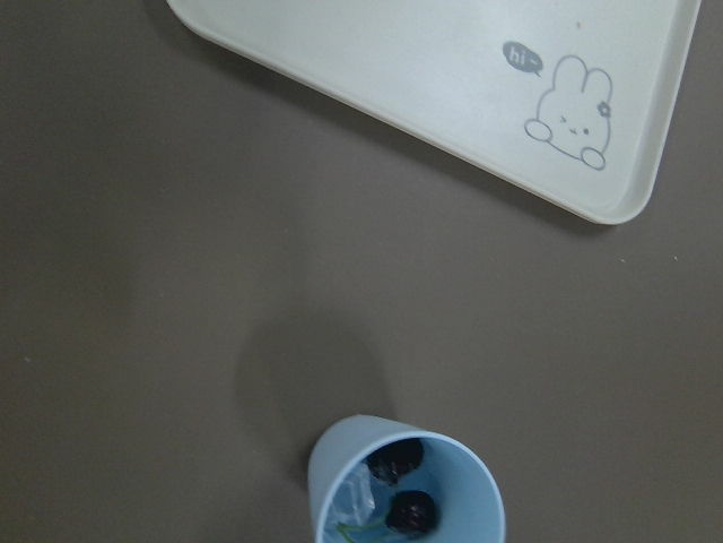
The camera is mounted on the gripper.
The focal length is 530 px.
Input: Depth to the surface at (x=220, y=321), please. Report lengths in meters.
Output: 0.265 meters from the camera.
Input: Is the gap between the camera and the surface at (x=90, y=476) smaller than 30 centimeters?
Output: Yes
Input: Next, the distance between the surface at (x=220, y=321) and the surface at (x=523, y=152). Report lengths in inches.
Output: 7.9 inches or so.
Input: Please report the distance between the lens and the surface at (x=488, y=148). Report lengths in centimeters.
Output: Maybe 30.9 centimeters.
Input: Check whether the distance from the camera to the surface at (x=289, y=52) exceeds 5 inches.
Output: Yes
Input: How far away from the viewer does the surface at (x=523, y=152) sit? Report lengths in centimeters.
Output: Roughly 31.5 centimeters.
